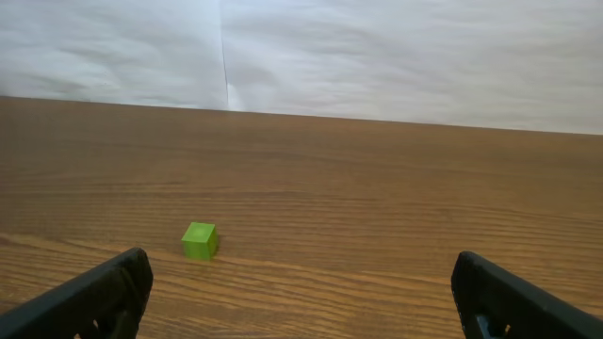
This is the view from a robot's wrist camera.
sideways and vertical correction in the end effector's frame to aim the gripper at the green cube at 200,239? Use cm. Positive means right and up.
[-10.3, -13.1]
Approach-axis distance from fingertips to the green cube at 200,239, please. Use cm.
16.4
